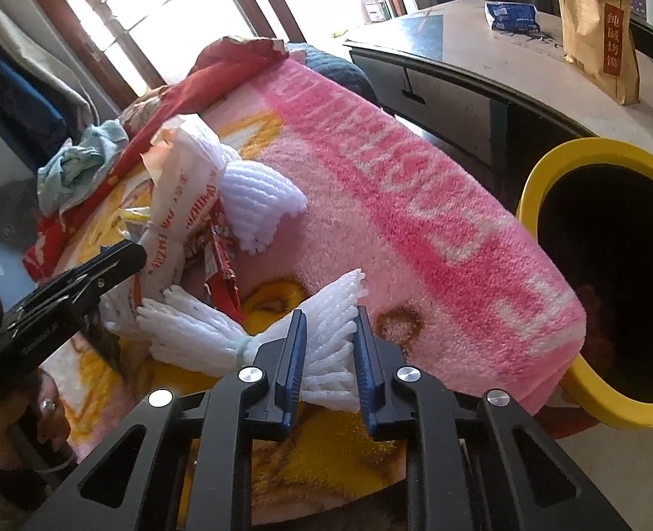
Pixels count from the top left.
Q1. Estimate depth: the light cloth at (82, 161). Use cm.
A1. 44.6

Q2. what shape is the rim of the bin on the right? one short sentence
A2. The rim is round.

Q3. Is the yellow-rimmed black bin at (531, 185) in excess of 40cm from the lens? Reply YES or NO.
A3. NO.

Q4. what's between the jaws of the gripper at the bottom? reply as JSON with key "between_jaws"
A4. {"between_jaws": "white mesh bundle"}

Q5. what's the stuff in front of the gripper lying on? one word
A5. blanket

